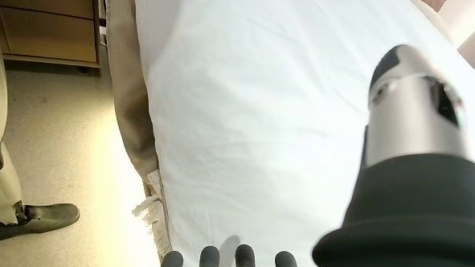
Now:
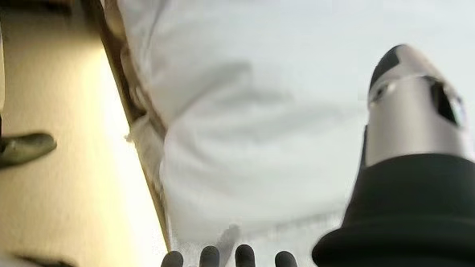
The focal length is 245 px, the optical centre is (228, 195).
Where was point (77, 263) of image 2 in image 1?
out of view
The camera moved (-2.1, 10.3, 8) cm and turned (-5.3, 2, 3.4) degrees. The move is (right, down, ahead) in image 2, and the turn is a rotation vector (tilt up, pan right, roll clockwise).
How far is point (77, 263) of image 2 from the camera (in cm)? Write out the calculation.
Same point in image 1: out of view, so can't triangulate
Depth ≈ 38.2 cm
